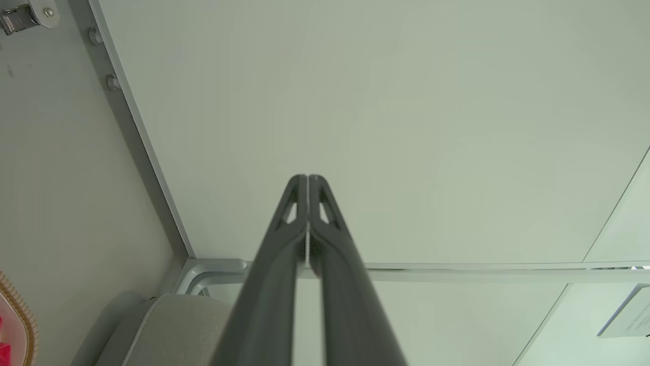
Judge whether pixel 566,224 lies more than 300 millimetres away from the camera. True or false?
True
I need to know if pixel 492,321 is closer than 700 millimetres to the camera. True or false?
False
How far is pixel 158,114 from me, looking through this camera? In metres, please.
0.635 metres
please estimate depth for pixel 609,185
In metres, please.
0.703 metres
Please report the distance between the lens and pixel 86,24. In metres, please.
0.561 metres
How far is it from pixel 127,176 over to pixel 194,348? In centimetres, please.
43.0 centimetres
